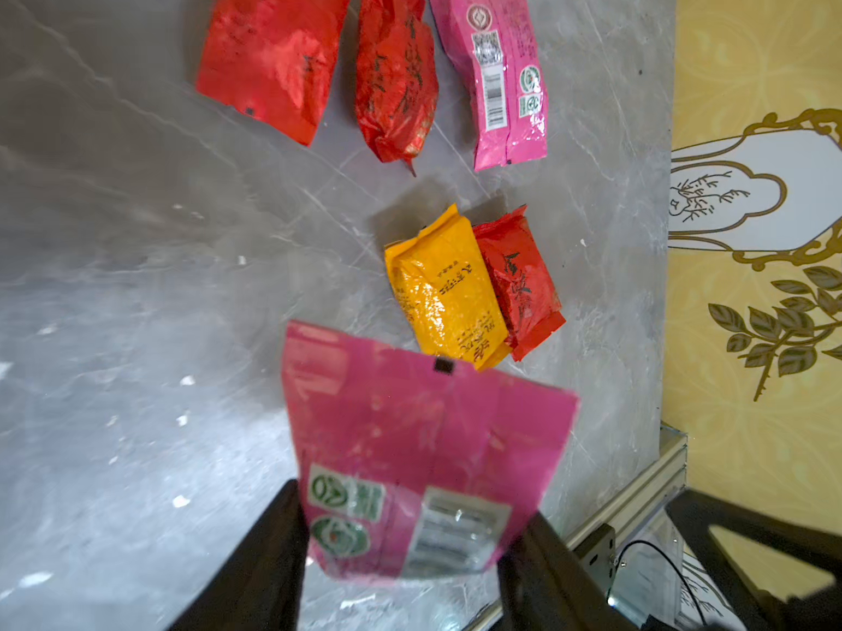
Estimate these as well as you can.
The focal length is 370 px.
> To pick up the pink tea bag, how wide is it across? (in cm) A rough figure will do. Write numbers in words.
five centimetres
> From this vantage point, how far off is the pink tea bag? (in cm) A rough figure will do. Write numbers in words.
seven centimetres
